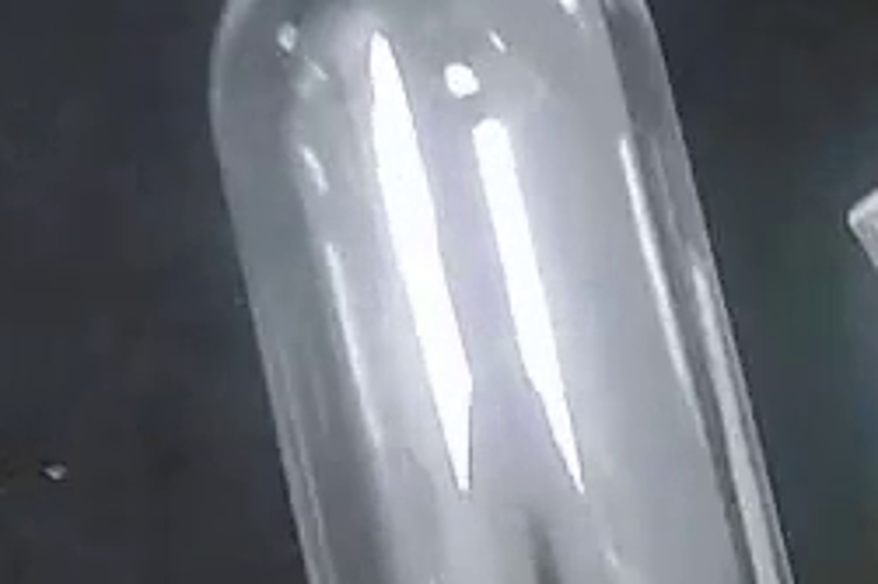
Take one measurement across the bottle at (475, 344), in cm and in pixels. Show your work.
Actual size ≈ 4.6 cm
Endpoints: (270, 395), (715, 285)
Size in the image = √((715 − 270)² + (395 − 285)²) = 458 px
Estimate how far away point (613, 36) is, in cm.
16.1
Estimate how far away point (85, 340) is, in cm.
17.7
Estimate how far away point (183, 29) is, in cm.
18.2
